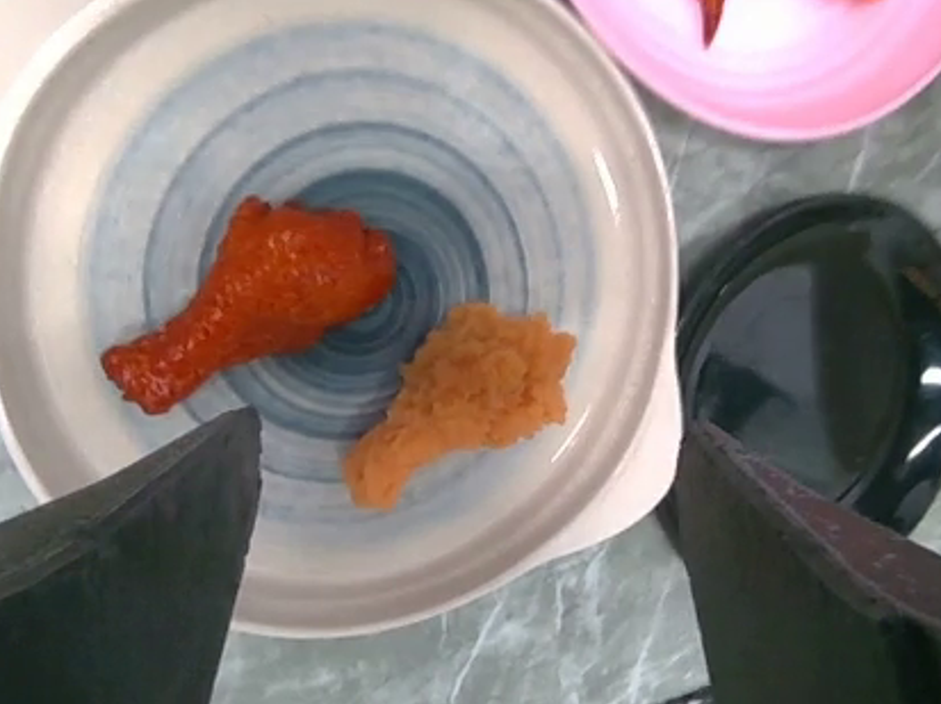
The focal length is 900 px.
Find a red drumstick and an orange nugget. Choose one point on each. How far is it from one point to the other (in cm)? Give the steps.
Red drumstick: at (244, 304), depth ≈ 21.0 cm
Orange nugget: at (463, 404), depth ≈ 22.9 cm
Difference in the image plane ≈ 5.7 cm
Depth difference = 22.9 - 21.0 = 1.9 cm
Distance = √(difference in the image plane² + depth difference²) = √(5.7² + 1.9²) = 6.0 cm
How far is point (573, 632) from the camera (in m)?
0.309
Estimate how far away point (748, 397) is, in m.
0.314
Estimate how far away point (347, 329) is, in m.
0.245
